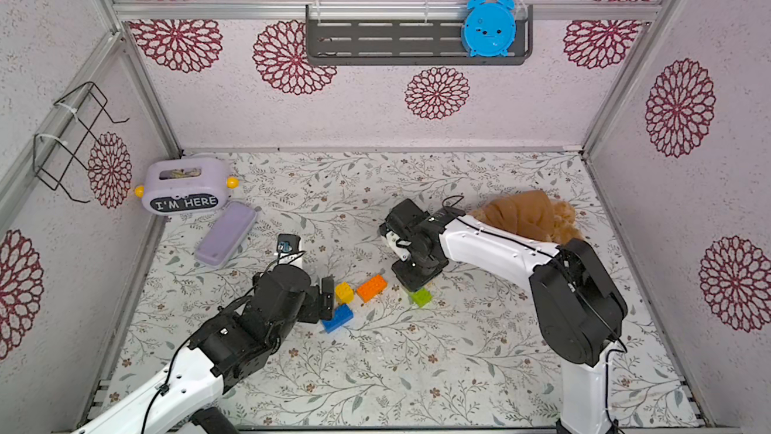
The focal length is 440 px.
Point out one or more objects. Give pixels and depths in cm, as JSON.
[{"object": "blue alarm clock toy", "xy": [488, 25], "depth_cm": 90.4}, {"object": "purple pencil case", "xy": [220, 241], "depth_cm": 101.1}, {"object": "purple toy radio clock", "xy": [192, 184], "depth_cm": 104.0}]
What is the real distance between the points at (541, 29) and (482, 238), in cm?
63.0
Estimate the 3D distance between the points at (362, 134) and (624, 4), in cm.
69.3
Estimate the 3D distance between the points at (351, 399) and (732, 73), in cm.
93.4
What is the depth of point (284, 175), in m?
1.186
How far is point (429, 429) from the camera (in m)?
0.800
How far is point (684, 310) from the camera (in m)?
0.921
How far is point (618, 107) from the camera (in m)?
1.134
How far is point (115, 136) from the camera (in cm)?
99.5
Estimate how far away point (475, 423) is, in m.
0.799
